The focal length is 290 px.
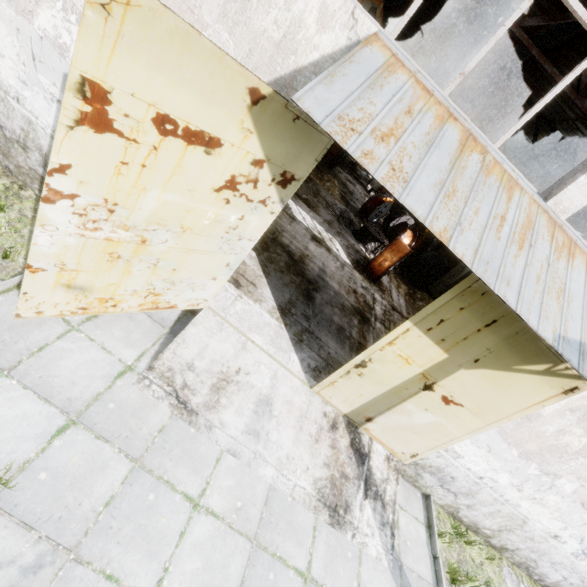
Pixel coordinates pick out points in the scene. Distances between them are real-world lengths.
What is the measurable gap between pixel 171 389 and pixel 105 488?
1.48 m

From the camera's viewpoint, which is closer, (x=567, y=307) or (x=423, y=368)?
(x=567, y=307)

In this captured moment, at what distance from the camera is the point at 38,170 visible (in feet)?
17.6

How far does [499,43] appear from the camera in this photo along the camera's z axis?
12.3m

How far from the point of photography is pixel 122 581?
10.4 feet

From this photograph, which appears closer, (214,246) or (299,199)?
(214,246)

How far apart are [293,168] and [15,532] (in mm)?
5039

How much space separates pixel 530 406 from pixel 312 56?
6.50 m

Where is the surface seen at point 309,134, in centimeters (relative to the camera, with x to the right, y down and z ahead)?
(20, -198, 365)

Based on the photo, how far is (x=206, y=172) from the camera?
3.37m

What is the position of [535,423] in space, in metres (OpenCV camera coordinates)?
(4.39, 2.36, 5.33)

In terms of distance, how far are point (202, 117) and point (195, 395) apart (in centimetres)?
407

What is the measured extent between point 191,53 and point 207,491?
514cm

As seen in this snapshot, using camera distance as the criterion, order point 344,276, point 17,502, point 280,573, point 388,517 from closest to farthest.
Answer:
point 17,502 < point 280,573 < point 388,517 < point 344,276

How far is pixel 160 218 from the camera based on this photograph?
11.7ft

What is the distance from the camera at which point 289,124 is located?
11.1ft

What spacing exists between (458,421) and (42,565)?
6.35 meters

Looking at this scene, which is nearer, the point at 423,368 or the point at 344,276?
the point at 423,368

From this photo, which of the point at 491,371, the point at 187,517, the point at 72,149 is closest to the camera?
the point at 72,149

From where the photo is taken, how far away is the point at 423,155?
298 cm

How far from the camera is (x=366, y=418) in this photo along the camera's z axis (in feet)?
20.6

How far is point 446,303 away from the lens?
4668mm

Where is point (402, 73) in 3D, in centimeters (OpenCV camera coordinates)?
(121, -245, 327)
